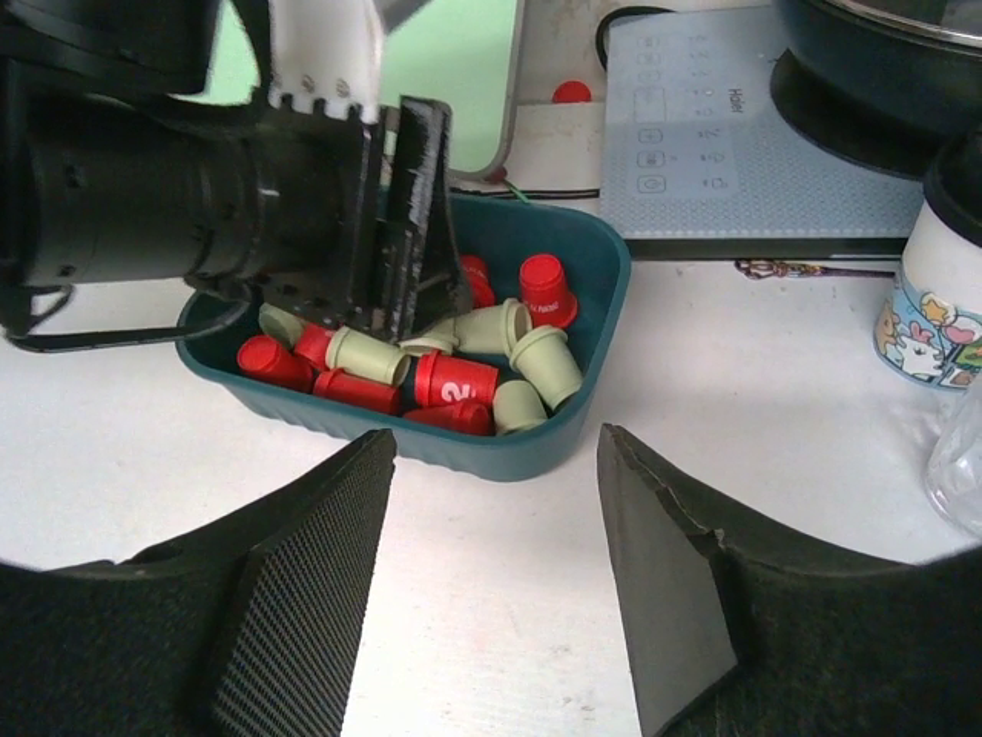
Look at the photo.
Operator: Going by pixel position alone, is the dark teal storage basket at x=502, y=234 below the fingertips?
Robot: no
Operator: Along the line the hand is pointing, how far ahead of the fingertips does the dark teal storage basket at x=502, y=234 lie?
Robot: 22.6 cm
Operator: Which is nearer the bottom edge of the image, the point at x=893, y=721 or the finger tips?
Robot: the point at x=893, y=721
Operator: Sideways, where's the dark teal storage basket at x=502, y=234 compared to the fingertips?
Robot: 1.0 cm to the right
